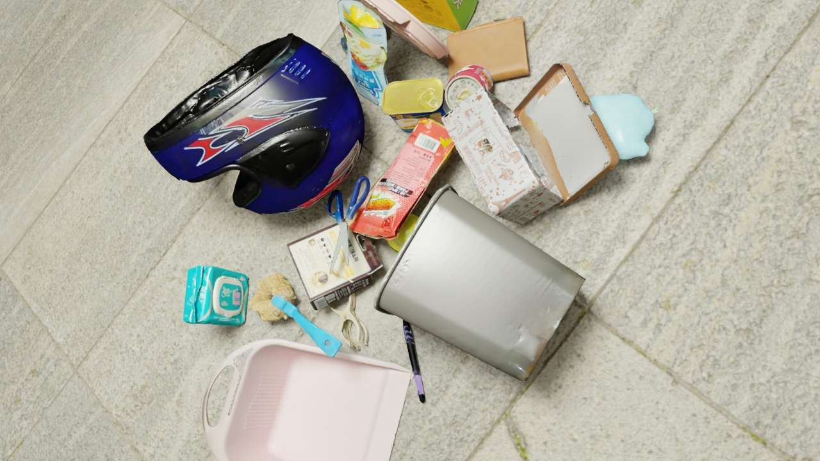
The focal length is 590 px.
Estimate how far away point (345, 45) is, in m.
1.043
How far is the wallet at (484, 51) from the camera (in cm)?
97.3
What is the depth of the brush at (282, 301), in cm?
92.1
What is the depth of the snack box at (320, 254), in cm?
94.5
